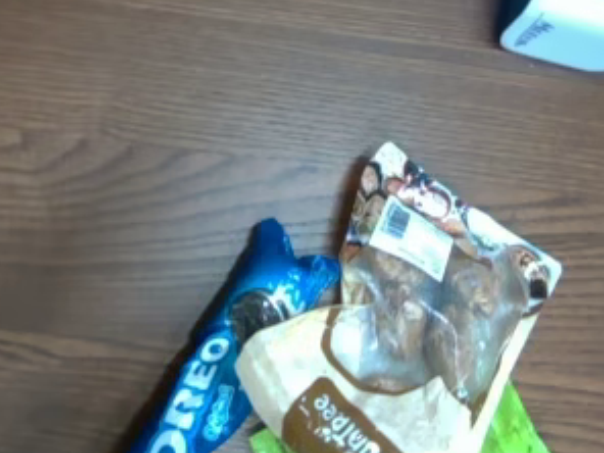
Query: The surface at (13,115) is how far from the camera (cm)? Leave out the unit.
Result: 40.3
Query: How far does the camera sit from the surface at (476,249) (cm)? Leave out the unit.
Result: 42.6
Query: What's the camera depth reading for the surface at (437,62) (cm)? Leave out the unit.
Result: 45.8
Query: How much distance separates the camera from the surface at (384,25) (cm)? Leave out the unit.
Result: 45.3
